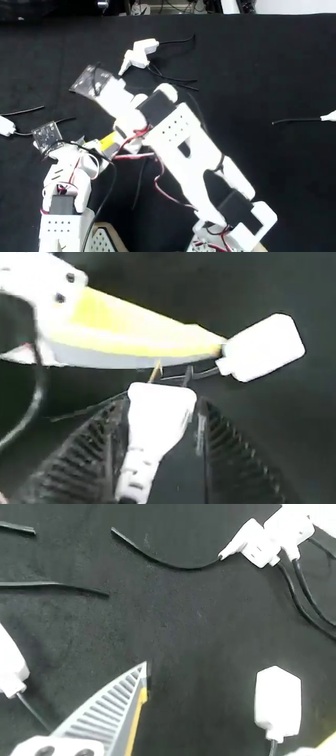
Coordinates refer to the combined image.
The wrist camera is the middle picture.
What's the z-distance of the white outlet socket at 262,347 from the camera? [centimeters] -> Around 23.0 cm.
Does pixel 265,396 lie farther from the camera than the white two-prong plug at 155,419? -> Yep.
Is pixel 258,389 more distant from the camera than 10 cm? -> Yep.
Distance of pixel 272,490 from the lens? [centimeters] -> Around 8.8 cm.
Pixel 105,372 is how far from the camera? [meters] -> Around 0.254 m.
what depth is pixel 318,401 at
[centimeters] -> Around 26.1 cm.
